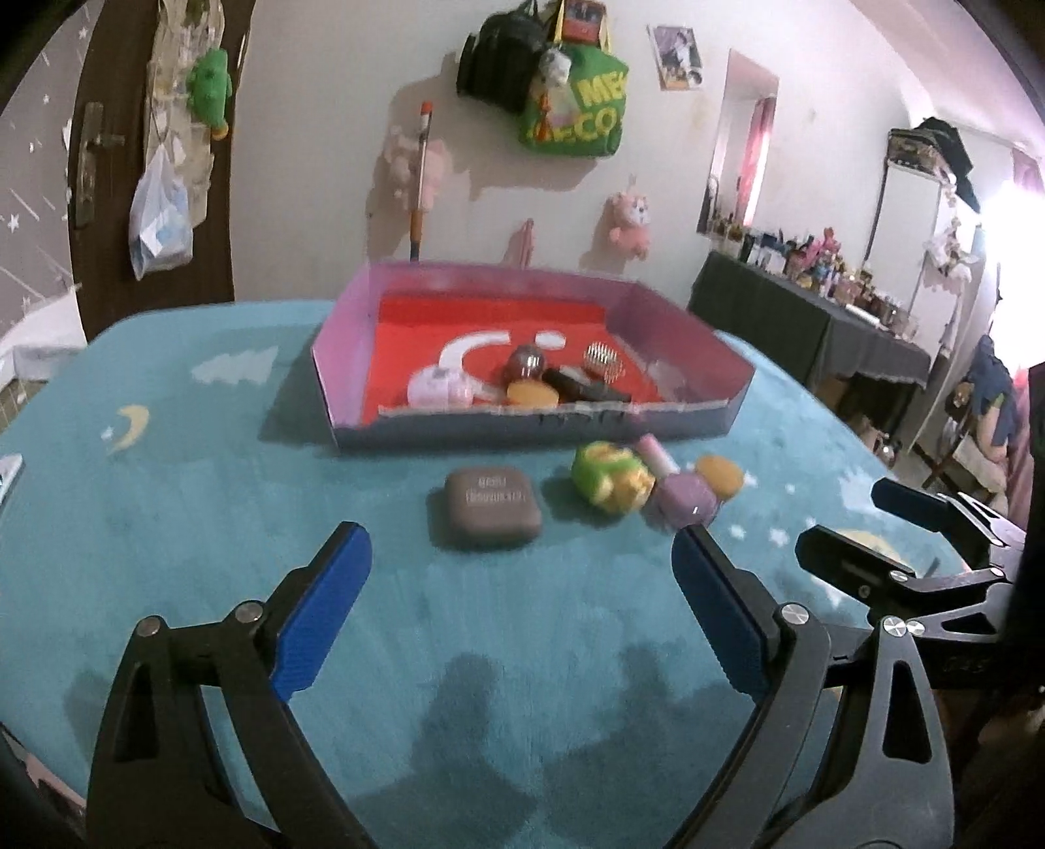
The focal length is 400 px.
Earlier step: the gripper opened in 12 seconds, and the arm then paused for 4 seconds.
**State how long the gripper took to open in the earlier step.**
12 seconds

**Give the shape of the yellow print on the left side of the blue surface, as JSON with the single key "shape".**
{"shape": "crescent"}

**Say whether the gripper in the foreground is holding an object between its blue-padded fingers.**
No, there is nothing between its fingers.

**how wide is the grey case at (494,508), more than 100 millimeters?**
No.

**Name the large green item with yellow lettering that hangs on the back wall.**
A bag

**Jaw opening for the green toy at (611,477)?**
47 millimeters.

